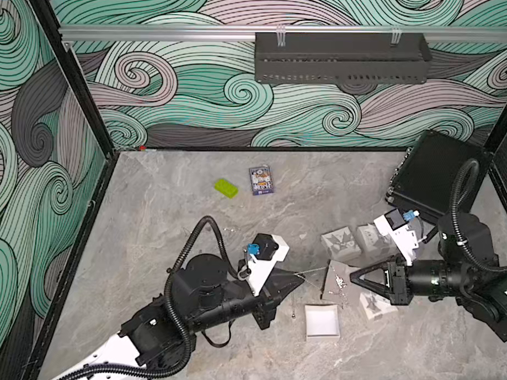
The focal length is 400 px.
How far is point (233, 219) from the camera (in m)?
1.076
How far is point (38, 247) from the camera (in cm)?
93.0
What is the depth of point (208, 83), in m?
1.106
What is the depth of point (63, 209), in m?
1.042
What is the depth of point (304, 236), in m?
1.039
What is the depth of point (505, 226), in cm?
106.1
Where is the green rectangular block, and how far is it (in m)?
(223, 185), 1.122 m
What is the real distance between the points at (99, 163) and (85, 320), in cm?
51.9
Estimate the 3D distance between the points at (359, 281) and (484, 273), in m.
0.198
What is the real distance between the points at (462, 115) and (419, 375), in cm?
74.8
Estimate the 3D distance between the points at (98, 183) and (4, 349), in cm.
52.9
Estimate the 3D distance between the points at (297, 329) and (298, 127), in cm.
59.7
